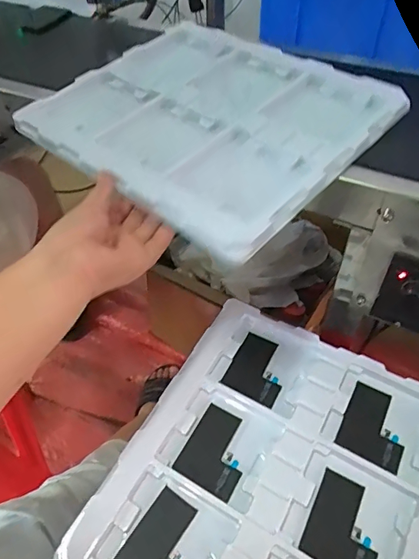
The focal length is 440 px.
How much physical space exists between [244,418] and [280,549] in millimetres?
118

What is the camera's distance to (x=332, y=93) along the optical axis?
1.516ft

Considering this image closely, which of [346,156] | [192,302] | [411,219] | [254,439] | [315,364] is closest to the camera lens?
[346,156]

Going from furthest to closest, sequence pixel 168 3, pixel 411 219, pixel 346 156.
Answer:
pixel 168 3, pixel 411 219, pixel 346 156

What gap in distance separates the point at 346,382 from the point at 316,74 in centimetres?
33.3

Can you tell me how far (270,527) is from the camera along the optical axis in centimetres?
39.7

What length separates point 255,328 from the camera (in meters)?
0.529

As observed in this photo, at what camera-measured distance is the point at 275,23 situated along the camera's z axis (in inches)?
28.46

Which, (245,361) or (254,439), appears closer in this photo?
(254,439)

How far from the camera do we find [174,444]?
0.447m

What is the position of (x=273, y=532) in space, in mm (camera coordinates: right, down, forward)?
(55, 219, 394)

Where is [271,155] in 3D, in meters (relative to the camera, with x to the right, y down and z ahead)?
(0.056, -0.113, 0.401)

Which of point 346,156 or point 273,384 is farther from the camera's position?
point 273,384

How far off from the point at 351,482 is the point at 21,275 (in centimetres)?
34.8

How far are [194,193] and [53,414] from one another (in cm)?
88.4

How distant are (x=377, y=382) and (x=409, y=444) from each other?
6.5 cm

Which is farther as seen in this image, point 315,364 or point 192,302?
point 192,302

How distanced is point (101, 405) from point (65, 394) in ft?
0.329

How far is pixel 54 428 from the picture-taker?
1.053 m

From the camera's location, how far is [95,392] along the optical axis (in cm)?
108.5

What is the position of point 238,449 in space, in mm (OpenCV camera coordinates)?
(29, 168, 446)

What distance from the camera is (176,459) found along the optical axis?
43.9 cm

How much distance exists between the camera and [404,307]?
18.18 inches
